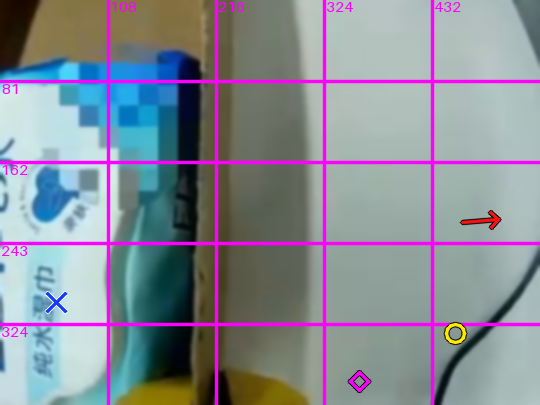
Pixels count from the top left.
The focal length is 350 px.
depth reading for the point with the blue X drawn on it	7.6cm
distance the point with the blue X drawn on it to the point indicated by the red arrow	18.4cm
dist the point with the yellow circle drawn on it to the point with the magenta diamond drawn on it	5.0cm
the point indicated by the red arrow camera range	14.5cm
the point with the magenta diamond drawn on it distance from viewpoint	13.2cm
